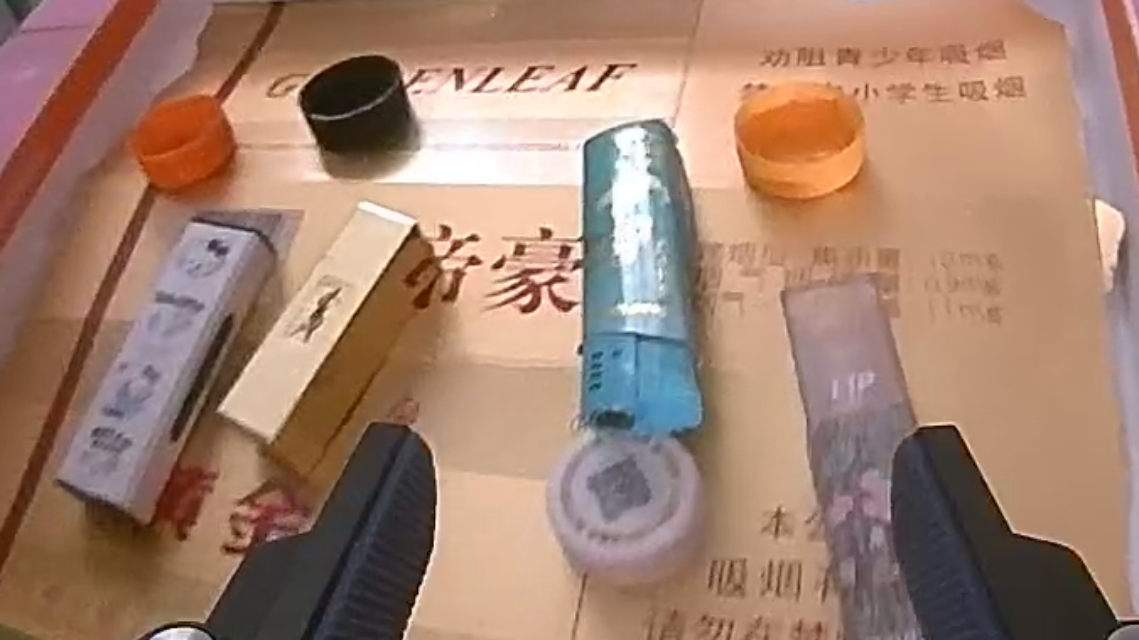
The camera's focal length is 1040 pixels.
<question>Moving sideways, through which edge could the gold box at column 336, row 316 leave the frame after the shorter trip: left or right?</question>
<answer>left</answer>
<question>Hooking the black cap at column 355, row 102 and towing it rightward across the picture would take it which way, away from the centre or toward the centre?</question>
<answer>toward the centre</answer>
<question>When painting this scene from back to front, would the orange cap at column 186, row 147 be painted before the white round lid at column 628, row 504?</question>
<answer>yes</answer>
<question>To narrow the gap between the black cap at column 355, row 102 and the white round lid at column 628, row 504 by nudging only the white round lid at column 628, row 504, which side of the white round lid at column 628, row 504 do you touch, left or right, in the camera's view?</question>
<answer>right</answer>
